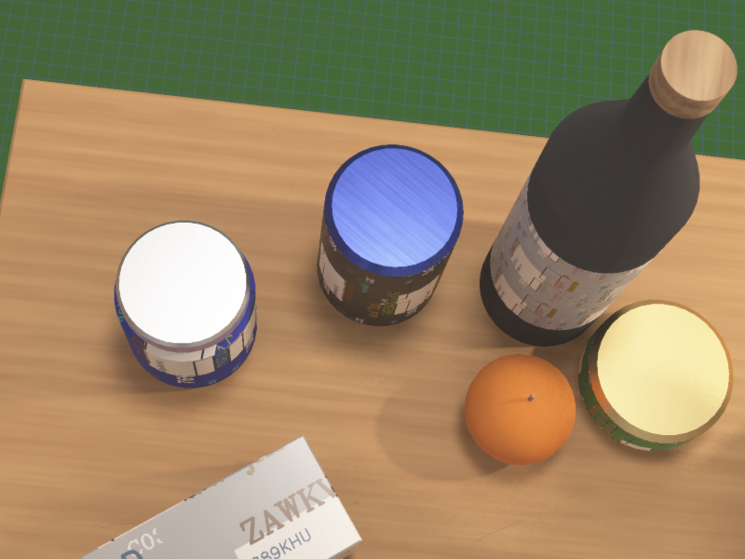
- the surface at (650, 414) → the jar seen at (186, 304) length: 27 cm.
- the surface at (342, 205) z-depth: 67 cm.
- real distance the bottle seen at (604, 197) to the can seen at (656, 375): 20 cm.
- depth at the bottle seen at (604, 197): 57 cm.
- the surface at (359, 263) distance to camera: 67 cm.
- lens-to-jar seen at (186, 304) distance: 67 cm.
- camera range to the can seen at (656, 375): 74 cm.
